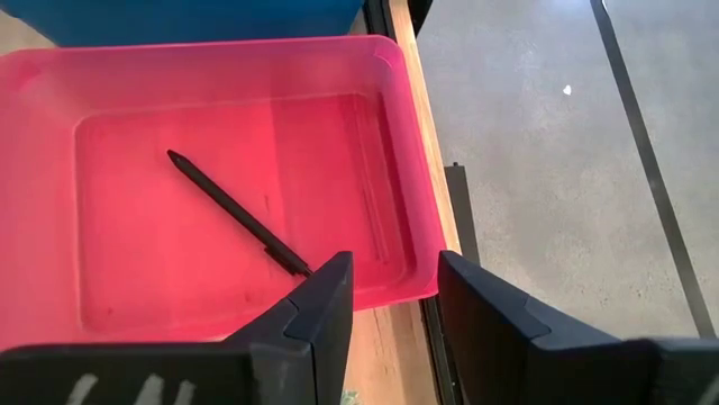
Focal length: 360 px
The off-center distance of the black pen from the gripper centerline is 7.8 centimeters to the left.
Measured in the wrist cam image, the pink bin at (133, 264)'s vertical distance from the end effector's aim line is 7.9 centimeters down.
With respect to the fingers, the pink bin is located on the left.
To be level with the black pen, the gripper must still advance 15.0 centimeters.
